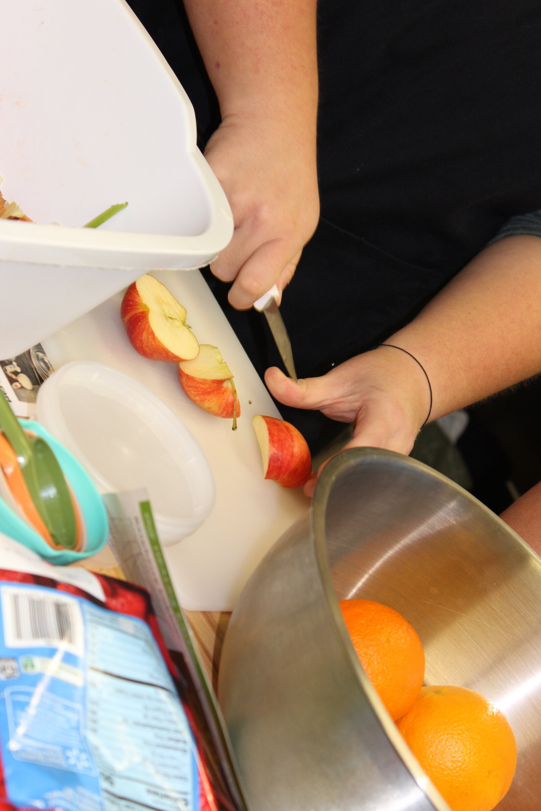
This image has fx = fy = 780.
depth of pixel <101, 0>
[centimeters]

From the viewpoint of this photo, pixel <101, 0> is 48.2 centimeters away.

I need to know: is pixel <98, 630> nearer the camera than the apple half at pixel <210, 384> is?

yes

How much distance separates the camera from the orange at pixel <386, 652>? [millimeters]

From the lens, the orange at pixel <386, 652> is about 425 millimeters away.

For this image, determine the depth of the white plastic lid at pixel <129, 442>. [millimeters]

Seen from the camera, the white plastic lid at pixel <129, 442> lies at a depth of 533 millimeters.

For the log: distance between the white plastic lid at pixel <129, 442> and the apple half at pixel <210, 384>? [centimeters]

distance from the white plastic lid at pixel <129, 442> to the apple half at pixel <210, 384> is roughly 9.5 centimeters

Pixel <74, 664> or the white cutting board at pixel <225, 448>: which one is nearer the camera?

When pixel <74, 664> and the white cutting board at pixel <225, 448> are compared by distance to the camera, the closer is pixel <74, 664>.

